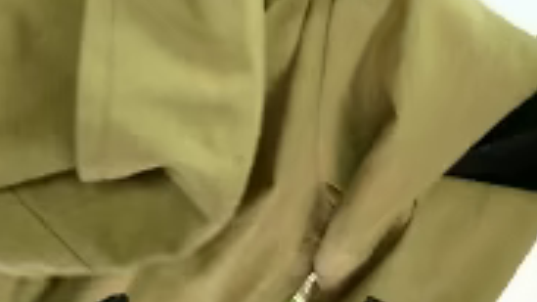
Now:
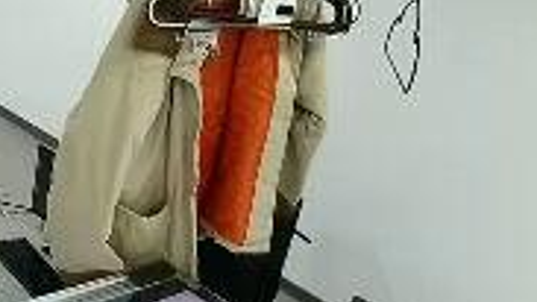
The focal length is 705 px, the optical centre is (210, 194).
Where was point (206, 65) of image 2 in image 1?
out of view
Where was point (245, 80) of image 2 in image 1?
out of view
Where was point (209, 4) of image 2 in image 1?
out of view
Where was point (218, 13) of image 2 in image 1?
out of view
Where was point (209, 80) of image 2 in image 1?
out of view
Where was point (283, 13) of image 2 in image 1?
out of view
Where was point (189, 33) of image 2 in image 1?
out of view
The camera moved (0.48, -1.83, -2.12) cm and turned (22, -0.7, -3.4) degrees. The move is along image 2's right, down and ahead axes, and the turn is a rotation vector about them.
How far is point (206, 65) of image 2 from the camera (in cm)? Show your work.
Match in image 1: out of view, so can't triangulate
Estimated depth ~ 130.7 cm
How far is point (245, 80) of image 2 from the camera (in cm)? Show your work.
Match in image 1: out of view, so can't triangulate
Estimated depth ~ 132.8 cm
